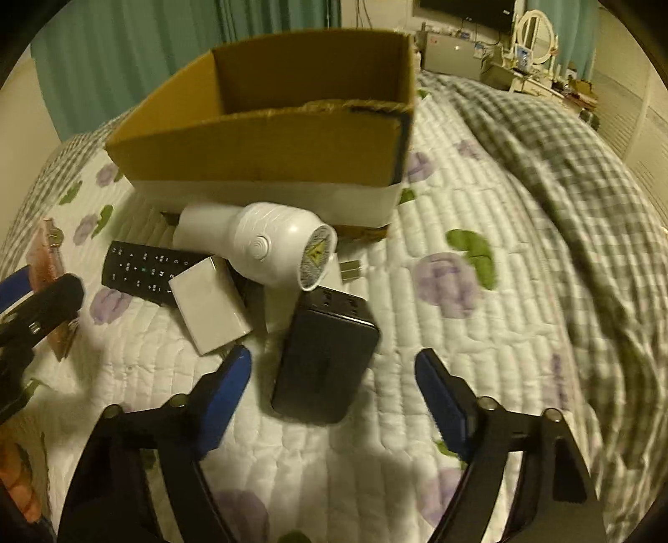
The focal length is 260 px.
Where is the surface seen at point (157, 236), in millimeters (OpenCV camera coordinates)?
(-174, -44, 209)

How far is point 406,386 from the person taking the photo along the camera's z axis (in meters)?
0.139

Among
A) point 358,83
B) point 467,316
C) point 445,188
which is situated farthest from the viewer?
point 358,83

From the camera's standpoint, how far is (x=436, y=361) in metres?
0.094

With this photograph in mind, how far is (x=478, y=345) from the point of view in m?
0.139

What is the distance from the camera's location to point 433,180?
0.666ft

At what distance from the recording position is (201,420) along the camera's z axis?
2.39 inches

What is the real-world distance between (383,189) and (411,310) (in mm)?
78

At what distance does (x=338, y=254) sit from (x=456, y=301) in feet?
0.301

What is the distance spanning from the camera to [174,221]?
8.17 inches

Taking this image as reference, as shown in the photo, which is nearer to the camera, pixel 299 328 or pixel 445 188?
pixel 299 328

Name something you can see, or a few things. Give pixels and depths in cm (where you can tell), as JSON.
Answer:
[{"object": "black box", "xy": [325, 355], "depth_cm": 11.6}, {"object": "grey checked blanket", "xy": [563, 176]}, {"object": "white block", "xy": [208, 305], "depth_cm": 14.3}, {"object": "black remote", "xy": [142, 272], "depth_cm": 16.7}, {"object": "white plug adapter", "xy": [342, 267], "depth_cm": 18.4}]

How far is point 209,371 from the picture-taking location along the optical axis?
14.4cm

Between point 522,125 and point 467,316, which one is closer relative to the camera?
point 467,316

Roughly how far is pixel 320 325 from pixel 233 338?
0.067 metres

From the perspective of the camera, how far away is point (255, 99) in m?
0.254

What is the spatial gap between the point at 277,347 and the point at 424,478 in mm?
121

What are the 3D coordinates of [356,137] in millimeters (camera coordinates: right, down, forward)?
(10, -65, 104)
